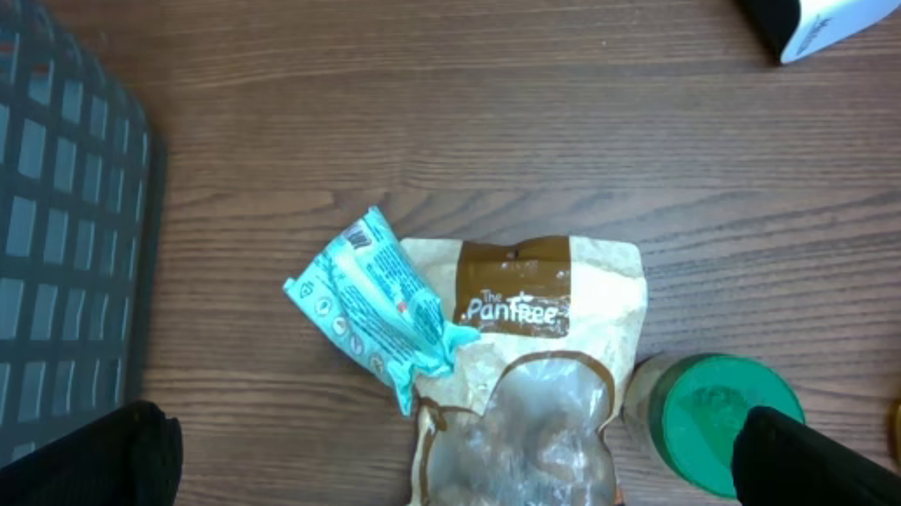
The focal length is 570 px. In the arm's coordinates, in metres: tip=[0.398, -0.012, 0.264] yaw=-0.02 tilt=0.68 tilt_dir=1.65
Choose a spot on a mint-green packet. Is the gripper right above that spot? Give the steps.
Mint-green packet: pixel (360, 294)
Where the gripper would land: (469, 384)
Gap right in the picture ≈ -0.065 m
Gap up in the picture ≈ 0.051 m
Picture right, in the arm's axes = (cos(yaw), sin(yaw)) = (cos(-0.02), sin(-0.02)) = (1.000, -0.020)
Picture up, in the arm's axes = (-sin(yaw), cos(yaw)) = (0.020, 1.000)
Move = gap right × picture right + gap up × picture up = -0.065 × (1.000, -0.020) + 0.051 × (0.020, 1.000) = (-0.064, 0.052) m
Target = tip + move = (0.398, -0.012) + (-0.064, 0.052) = (0.334, 0.040) m
Length of the move = √((-0.064)² + 0.052²) = 0.082 m
Lined up (within 0.02 m)? 0.082 ≥ 0.02, so no
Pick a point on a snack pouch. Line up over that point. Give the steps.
Snack pouch: pixel (515, 485)
Where the gripper would land: (469, 384)
Gap right in the picture ≈ 0.025 m
Gap up in the picture ≈ -0.054 m
Picture right, in the arm's axes = (cos(yaw), sin(yaw)) = (cos(-0.02), sin(-0.02)) = (1.000, -0.020)
Picture up, in the arm's axes = (-sin(yaw), cos(yaw)) = (0.020, 1.000)
Move = gap right × picture right + gap up × picture up = 0.025 × (1.000, -0.020) + (-0.054) × (0.020, 1.000) = (0.024, -0.054) m
Target = tip + move = (0.398, -0.012) + (0.024, -0.054) = (0.422, -0.066) m
Length of the move = √(0.024² + (-0.054)²) = 0.059 m
Lined up before moving (within 0.02 m)? 0.059 ≥ 0.02, so no
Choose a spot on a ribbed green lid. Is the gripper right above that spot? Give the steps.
Ribbed green lid: pixel (713, 384)
Where the gripper would land: (469, 384)
Gap right in the picture ≈ 0.116 m
Gap up in the picture ≈ 0.003 m
Picture right, in the arm's axes = (cos(yaw), sin(yaw)) = (cos(-0.02), sin(-0.02)) = (1.000, -0.020)
Picture up, in the arm's axes = (-sin(yaw), cos(yaw)) = (0.020, 1.000)
Move = gap right × picture right + gap up × picture up = 0.116 × (1.000, -0.020) + 0.003 × (0.020, 1.000) = (0.116, 0.001) m
Target = tip + move = (0.398, -0.012) + (0.116, 0.001) = (0.514, -0.011) m
Length of the move = √(0.116² + 0.001²) = 0.116 m
Lined up (within 0.02 m)? 0.116 ≥ 0.02, so no
